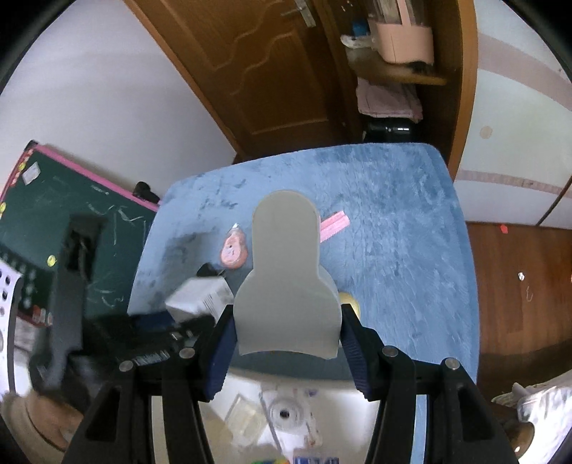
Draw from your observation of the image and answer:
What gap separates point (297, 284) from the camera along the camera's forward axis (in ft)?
0.302

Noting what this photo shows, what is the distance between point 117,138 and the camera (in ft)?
2.079

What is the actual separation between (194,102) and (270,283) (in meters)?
1.422

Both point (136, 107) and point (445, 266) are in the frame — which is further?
point (136, 107)

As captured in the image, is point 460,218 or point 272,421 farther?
point 460,218

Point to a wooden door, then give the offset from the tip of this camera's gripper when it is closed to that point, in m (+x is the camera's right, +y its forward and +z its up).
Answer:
(272,71), offset (-0.096, 0.756, 0.995)

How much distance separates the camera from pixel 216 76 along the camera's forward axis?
2.990 feet

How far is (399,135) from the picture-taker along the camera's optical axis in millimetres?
738

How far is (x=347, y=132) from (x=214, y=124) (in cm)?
85.9

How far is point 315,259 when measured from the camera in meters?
0.089

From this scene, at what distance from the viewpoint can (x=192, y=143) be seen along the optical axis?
107.5cm

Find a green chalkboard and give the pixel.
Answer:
[54, 228]

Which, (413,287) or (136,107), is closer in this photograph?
(413,287)

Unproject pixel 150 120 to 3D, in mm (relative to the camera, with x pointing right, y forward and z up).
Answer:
(-682, 778, 641)

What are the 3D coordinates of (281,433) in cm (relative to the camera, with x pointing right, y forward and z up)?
(-1.1, 21.5, -23.8)

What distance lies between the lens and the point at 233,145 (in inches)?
55.92

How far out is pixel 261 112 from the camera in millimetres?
1156

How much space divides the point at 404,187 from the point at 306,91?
104.6cm

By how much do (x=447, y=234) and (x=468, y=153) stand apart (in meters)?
0.538
